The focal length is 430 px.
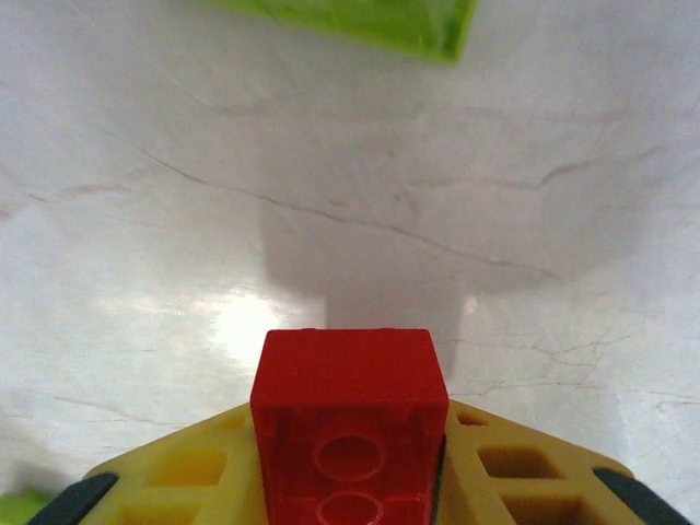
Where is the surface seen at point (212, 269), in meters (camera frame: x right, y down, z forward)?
(-0.035, 0.001, 0.113)

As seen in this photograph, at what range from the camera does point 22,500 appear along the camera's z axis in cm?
14.4

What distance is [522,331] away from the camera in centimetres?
11.9

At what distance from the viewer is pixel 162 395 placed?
131 millimetres

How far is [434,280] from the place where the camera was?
0.113 m

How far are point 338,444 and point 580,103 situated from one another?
0.289 feet

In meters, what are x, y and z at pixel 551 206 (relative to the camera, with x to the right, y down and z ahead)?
(0.051, -0.014, 0.105)

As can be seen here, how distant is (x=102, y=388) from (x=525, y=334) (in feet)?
0.416

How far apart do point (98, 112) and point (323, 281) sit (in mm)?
66

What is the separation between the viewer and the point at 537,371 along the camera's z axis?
0.410ft

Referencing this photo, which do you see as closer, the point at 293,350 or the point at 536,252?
the point at 293,350

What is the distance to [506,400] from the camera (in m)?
0.130

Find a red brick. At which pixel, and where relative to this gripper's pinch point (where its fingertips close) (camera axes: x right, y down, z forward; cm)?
(350,406), offset (-0.1, -1.3, -2.5)

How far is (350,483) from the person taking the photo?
0.076 meters

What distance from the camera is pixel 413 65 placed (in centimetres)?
9.2

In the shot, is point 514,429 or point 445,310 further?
point 445,310

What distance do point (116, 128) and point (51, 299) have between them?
5.3 centimetres

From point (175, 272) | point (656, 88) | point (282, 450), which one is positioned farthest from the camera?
point (175, 272)
